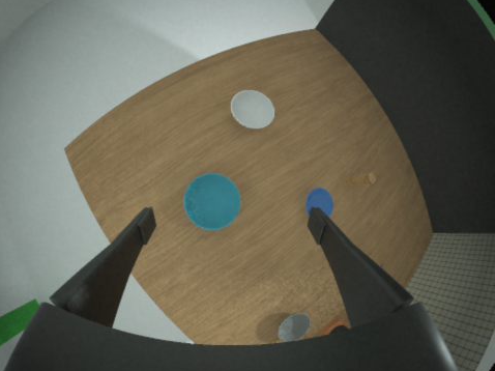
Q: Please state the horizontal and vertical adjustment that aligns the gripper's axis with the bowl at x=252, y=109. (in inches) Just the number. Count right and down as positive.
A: (1.8, -2.3)
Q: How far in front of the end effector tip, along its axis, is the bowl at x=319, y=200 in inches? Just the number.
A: 10.6
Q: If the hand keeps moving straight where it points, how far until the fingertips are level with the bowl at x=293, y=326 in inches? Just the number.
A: 4.0
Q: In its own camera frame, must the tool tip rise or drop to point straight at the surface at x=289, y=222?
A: down
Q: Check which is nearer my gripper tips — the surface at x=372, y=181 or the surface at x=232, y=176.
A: surface at x=232, y=176
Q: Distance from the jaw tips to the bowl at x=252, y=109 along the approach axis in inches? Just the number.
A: 13.9
